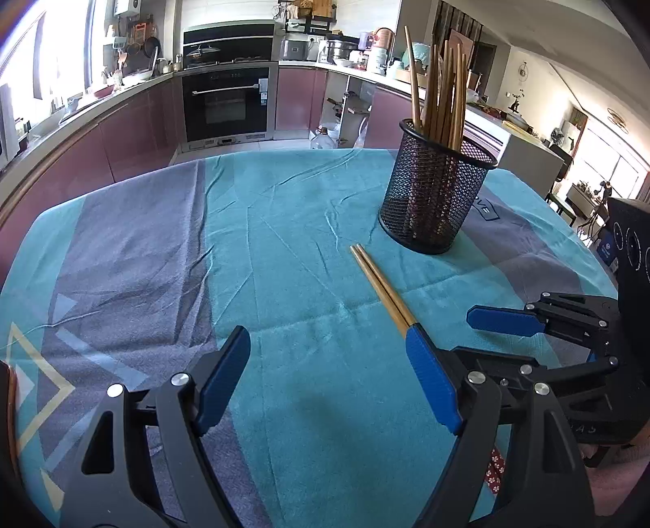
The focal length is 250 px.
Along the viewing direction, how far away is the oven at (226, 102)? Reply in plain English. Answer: 1673 millimeters, roughly.
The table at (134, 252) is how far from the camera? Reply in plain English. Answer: The table at (134, 252) sits about 165 millimeters away.
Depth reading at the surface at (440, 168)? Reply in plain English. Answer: 159 millimeters or so.
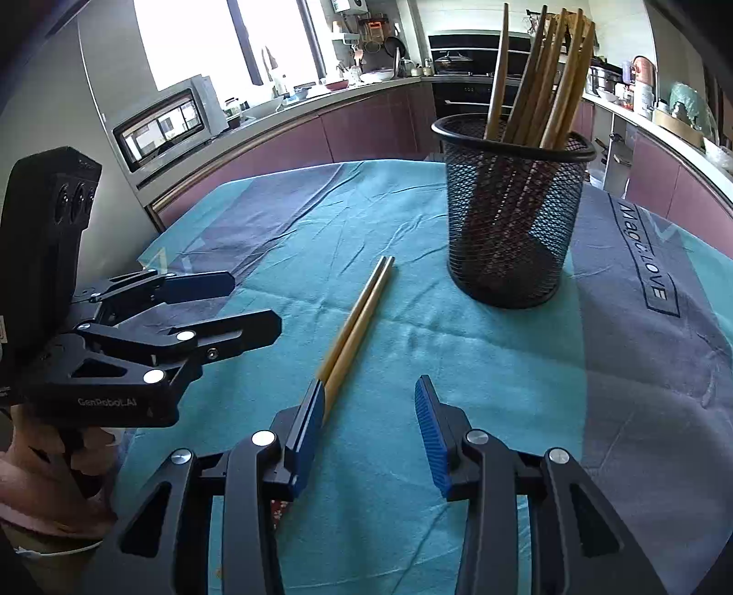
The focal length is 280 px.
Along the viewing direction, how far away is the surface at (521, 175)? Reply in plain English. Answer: 96 millimeters, roughly.
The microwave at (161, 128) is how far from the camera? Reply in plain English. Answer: The microwave at (161, 128) sits about 515 millimeters away.
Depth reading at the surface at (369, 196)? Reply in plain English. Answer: 275 millimeters or so.
